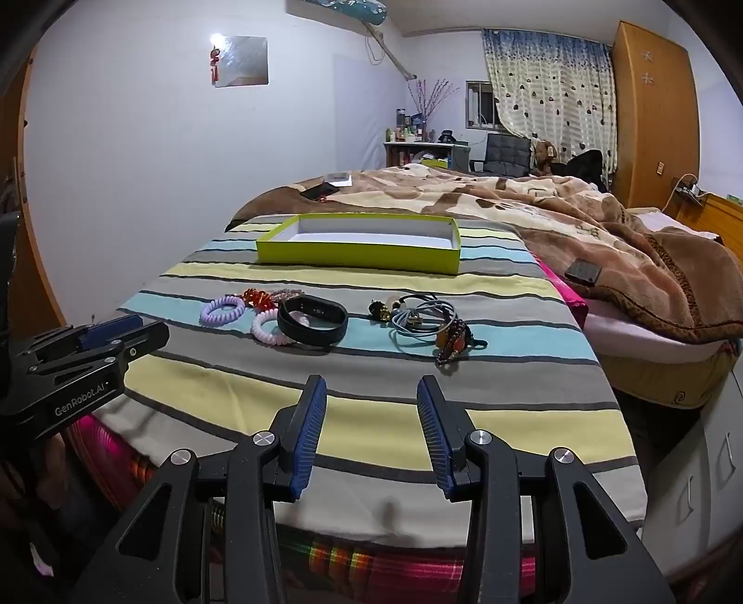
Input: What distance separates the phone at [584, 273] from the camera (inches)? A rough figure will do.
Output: I'd estimate 20 inches.
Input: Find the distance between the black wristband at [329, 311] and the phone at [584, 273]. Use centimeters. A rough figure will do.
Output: 58 centimeters
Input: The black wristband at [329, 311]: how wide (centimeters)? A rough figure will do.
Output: Around 6 centimeters across.
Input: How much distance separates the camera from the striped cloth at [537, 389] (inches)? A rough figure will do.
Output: Approximately 7 inches.
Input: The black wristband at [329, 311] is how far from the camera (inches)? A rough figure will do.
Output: The black wristband at [329, 311] sits about 10 inches away.
